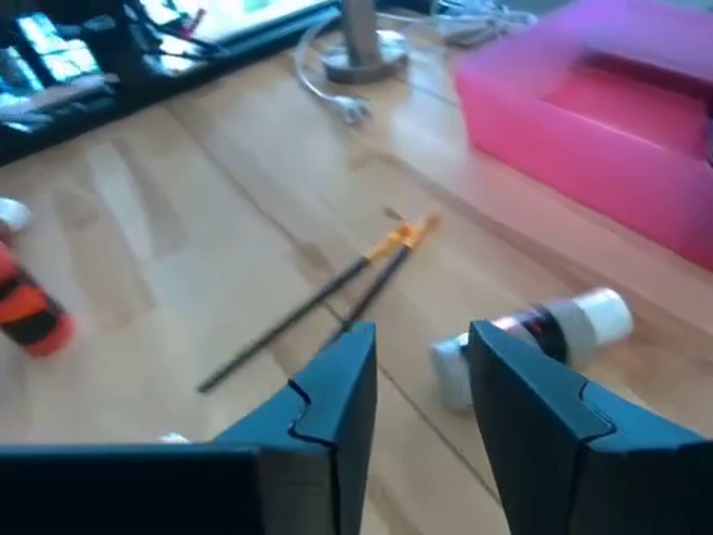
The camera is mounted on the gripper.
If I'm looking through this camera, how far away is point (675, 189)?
0.257 m
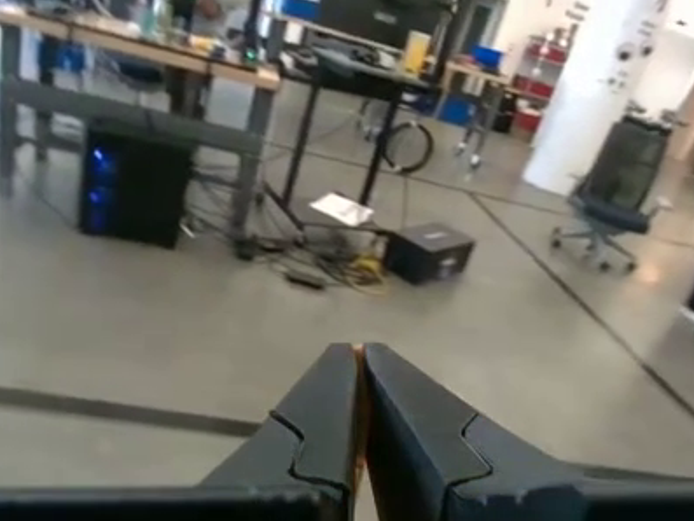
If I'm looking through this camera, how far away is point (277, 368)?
2.066 m
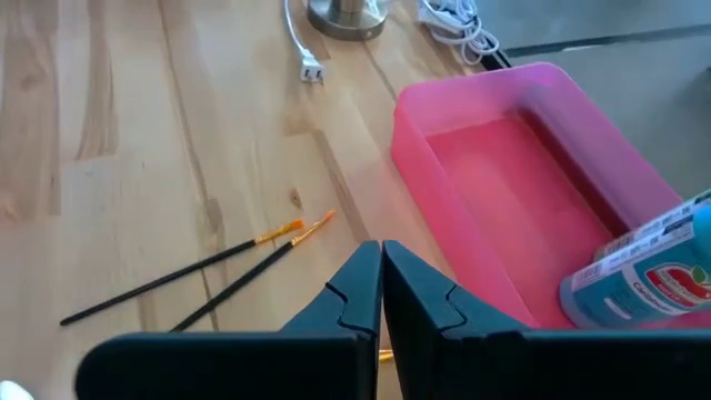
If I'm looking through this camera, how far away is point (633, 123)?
1.808 m
